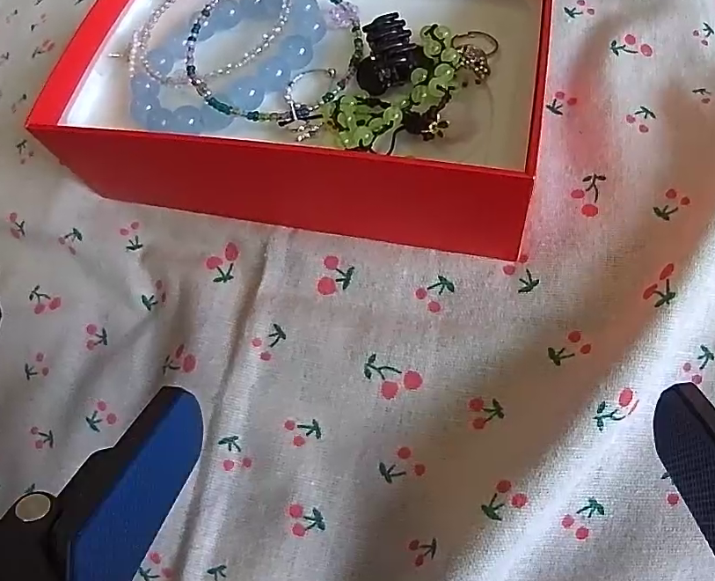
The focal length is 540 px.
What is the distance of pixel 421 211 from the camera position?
155mm

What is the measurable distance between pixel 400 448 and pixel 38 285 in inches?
6.59

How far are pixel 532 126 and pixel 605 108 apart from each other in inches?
3.09

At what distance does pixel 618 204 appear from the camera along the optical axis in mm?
170

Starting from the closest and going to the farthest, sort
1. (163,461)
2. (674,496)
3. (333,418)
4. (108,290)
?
(163,461)
(674,496)
(333,418)
(108,290)

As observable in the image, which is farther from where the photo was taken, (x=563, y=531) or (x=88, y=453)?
(x=88, y=453)

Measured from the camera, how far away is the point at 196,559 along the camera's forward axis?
162 mm

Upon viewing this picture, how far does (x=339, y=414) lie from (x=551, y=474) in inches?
2.78

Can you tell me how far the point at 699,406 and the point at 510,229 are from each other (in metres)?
0.081

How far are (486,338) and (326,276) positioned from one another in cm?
5.8

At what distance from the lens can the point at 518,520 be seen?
13.7cm

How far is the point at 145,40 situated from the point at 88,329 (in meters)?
0.116

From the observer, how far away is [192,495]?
0.171m

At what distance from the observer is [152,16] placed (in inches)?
7.36

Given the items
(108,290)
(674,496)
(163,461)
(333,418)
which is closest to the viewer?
(163,461)

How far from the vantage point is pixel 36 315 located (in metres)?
0.206

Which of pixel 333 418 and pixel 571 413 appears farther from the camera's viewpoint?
pixel 333 418

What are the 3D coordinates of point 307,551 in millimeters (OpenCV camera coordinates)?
(-18, 83, 159)

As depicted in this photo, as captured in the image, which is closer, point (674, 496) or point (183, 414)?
point (183, 414)

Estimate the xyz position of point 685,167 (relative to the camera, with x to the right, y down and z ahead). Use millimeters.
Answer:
(116, -42, 164)

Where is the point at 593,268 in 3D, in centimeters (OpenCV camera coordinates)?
(7.7, -0.6, 16.6)

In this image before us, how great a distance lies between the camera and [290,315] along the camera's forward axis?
188 mm

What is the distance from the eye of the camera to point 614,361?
14.6 centimetres
